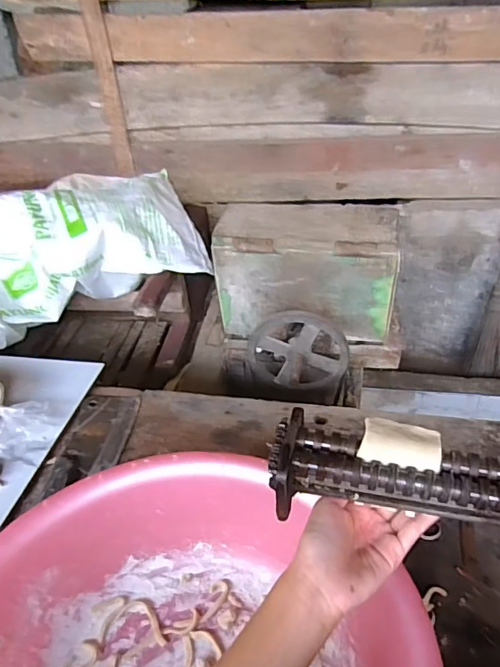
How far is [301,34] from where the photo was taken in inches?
59.61

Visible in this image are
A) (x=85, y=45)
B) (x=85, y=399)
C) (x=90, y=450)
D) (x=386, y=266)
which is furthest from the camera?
(x=85, y=45)

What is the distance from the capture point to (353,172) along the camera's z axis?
174.8 cm

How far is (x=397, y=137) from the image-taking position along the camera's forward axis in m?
1.676

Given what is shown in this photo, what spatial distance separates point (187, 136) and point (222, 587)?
58.14 inches

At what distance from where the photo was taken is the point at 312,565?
0.327 m

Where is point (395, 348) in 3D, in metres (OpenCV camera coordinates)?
(0.303, 0.038, 1.034)

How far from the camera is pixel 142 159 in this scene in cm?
175.5

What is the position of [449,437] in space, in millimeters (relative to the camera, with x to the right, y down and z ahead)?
(270, 142, 652)

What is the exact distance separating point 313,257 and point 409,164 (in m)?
0.914

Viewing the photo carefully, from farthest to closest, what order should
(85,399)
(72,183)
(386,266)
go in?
(72,183)
(386,266)
(85,399)

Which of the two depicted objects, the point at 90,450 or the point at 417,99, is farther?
the point at 417,99

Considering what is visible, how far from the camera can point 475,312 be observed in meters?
1.821

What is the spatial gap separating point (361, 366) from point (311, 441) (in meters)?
0.730

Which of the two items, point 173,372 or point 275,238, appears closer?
point 275,238

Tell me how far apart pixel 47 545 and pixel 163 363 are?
871 mm

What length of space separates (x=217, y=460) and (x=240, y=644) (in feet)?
0.716

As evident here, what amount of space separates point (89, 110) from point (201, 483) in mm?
1497

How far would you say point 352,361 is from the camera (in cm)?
106.1

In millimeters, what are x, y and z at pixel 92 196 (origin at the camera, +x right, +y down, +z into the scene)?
(-380, -324, 1356)

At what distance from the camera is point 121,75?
1615 mm

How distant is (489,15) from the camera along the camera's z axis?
4.585ft

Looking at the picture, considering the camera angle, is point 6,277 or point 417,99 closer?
point 6,277
